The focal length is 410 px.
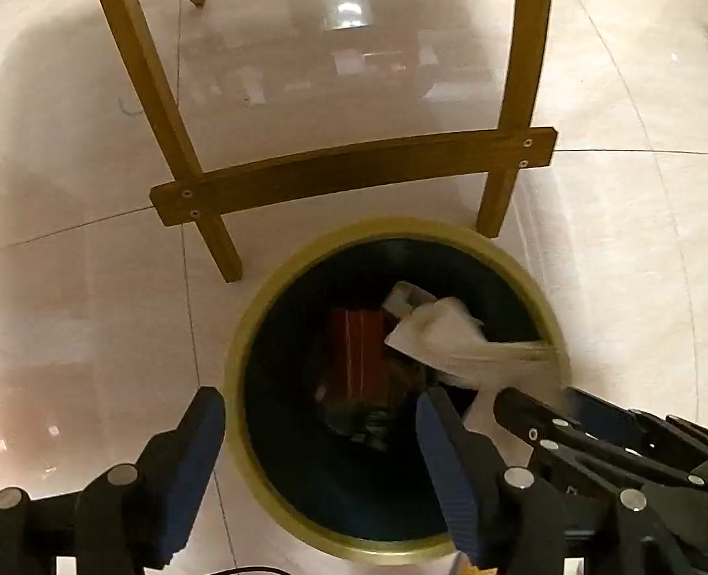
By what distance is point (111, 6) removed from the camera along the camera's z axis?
0.197 meters

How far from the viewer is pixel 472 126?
53.4 centimetres

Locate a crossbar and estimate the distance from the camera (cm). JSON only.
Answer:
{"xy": [351, 172], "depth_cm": 36.4}

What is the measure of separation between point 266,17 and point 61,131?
395 mm

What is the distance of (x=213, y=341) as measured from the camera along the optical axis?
19.48 inches

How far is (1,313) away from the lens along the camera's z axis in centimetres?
48.7

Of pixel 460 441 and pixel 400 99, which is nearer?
pixel 460 441

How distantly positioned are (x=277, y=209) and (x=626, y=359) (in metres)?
0.538

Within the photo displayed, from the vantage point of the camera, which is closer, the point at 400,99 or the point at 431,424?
the point at 431,424

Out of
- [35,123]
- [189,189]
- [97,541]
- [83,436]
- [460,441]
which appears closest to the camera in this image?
[97,541]

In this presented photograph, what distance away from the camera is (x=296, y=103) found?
20.81 inches

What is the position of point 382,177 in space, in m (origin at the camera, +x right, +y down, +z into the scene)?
(0.027, -0.103, 0.375)

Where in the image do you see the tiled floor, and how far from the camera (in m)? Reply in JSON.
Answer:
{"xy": [37, 214], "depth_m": 0.508}

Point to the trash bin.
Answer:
[400,387]

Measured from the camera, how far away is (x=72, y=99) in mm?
533

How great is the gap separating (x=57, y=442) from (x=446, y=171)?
2.114 feet

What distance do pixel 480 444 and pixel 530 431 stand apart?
0.075m

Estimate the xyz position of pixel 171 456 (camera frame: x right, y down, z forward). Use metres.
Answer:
(-0.041, 0.039, 0.081)

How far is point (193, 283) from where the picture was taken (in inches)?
19.80

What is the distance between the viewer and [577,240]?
515 mm
